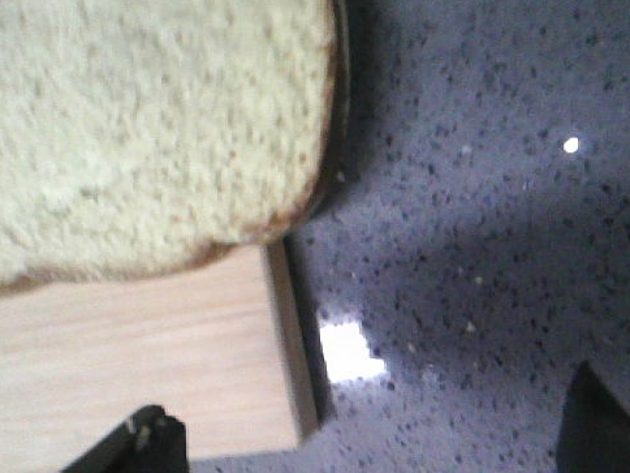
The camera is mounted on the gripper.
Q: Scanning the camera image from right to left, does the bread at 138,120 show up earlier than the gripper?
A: no
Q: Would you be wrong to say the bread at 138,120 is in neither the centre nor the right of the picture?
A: no
